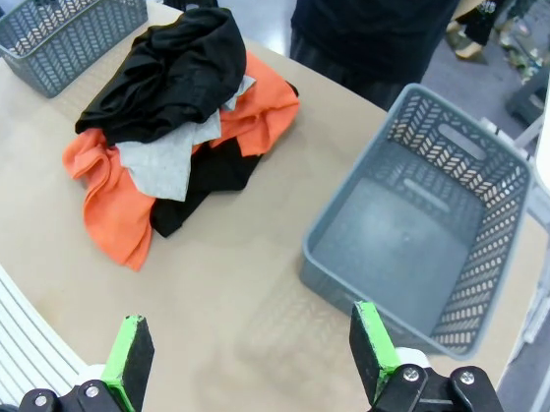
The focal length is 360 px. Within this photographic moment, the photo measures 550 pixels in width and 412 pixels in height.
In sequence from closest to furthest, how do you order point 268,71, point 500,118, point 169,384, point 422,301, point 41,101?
point 169,384 → point 422,301 → point 268,71 → point 41,101 → point 500,118

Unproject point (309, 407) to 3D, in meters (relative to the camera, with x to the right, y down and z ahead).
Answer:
(0.044, 0.249, 0.394)

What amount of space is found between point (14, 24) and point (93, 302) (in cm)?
62.1

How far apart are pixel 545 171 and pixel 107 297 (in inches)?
32.28

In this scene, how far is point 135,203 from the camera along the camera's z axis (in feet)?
1.444

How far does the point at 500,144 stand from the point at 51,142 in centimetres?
70.9

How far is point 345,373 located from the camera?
41.4 centimetres

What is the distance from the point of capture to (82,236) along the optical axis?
46.7 centimetres

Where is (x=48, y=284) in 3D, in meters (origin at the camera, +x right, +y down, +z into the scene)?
(-0.324, 0.109, 0.434)

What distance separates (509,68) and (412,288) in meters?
2.419

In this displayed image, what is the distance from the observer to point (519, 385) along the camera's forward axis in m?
1.187

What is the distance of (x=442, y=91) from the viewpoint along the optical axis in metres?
1.847

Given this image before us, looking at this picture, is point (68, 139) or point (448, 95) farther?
point (448, 95)

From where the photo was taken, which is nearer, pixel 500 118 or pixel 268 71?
pixel 268 71

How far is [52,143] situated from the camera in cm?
53.0

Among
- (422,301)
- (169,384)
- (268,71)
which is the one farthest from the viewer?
(268,71)

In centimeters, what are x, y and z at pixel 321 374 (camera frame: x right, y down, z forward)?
(5.9, 20.9, 41.2)

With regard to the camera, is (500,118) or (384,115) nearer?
(384,115)

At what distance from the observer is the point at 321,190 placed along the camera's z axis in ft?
1.698

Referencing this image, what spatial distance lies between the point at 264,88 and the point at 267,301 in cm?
28.8

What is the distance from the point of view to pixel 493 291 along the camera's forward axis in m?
0.348

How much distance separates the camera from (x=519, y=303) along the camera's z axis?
18.04 inches

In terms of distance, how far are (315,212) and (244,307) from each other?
6.45 inches
